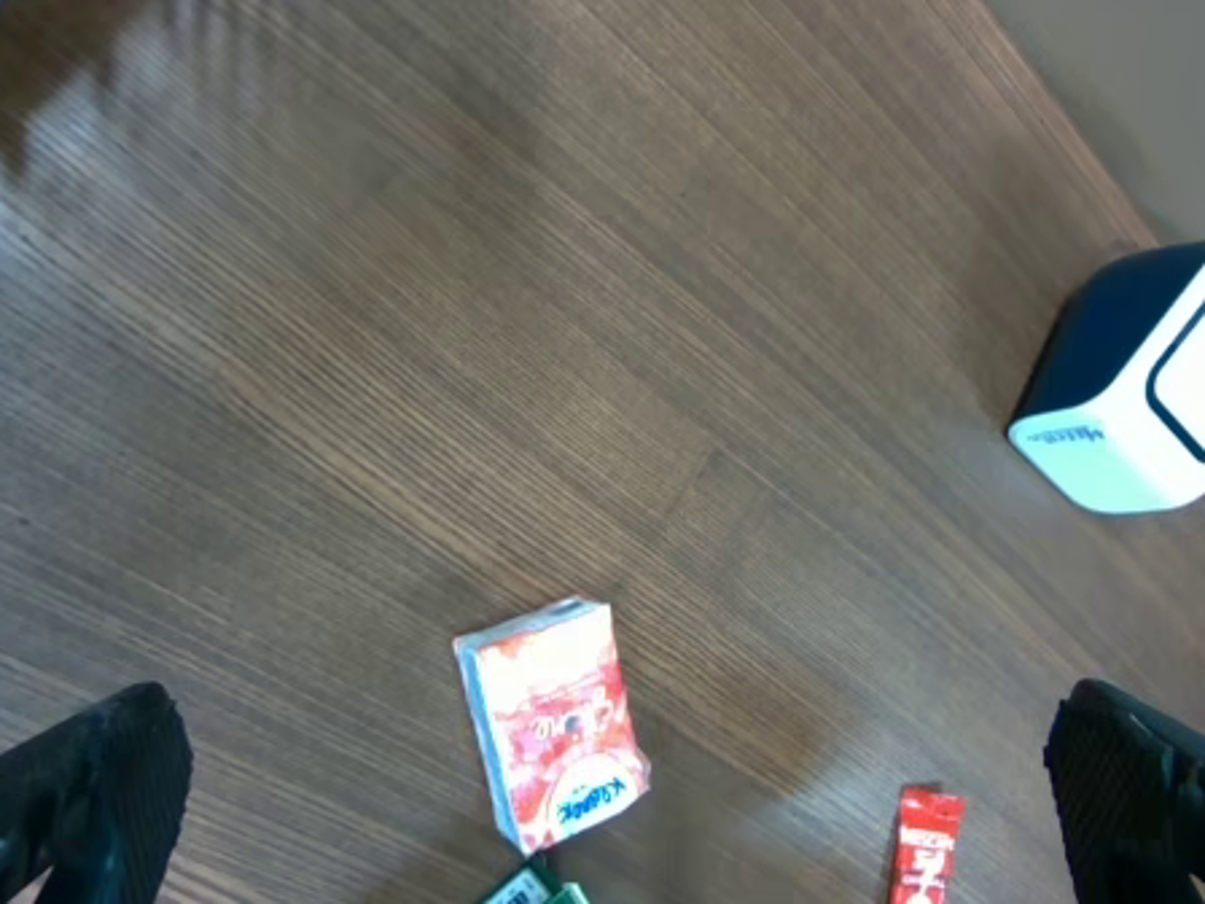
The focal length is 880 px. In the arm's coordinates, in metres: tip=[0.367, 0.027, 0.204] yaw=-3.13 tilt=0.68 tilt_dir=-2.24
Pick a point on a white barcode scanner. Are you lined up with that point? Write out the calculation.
White barcode scanner: at (1187, 334)
Spot straight below the gripper: (322, 555)
Error right in the picture: about 0.358 m
Error up in the picture: about 0.092 m
Picture right, in the arm's axes = (cos(yaw), sin(yaw)) = (cos(-3.13), sin(-3.13)) = (-1.000, -0.012)
Picture up, in the arm's axes = (-sin(yaw), cos(yaw)) = (0.012, -1.000)
Move = error right * picture right + error up * picture up = 0.358 * (-1.000, -0.012) + 0.092 * (0.012, -1.000) = (-0.357, -0.096) m
New position = tip + move = (0.367, 0.027) + (-0.357, -0.096) = (0.010, -0.069) m
Distance to move = sqrt((-0.357)^2 + (-0.096)^2) = 0.370 m
Lined up (within 0.02 m)? 0.370 >= 0.02, so no
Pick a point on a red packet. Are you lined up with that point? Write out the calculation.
Red packet: at (929, 821)
Spot straight below the gripper: (322, 555)
Error right in the picture: about 0.275 m
Error up in the picture: about -0.135 m
Picture right, in the arm's axes = (cos(yaw), sin(yaw)) = (cos(-3.13), sin(-3.13)) = (-1.000, -0.012)
Picture up, in the arm's axes = (-sin(yaw), cos(yaw)) = (0.012, -1.000)
Move = error right * picture right + error up * picture up = 0.275 * (-1.000, -0.012) + (-0.135) * (0.012, -1.000) = (-0.277, 0.132) m
New position = tip + move = (0.367, 0.027) + (-0.277, 0.132) = (0.090, 0.159) m
Distance to move = sqrt((-0.277)^2 + 0.132^2) = 0.307 m
Lined up (within 0.02 m)? 0.307 >= 0.02, so no
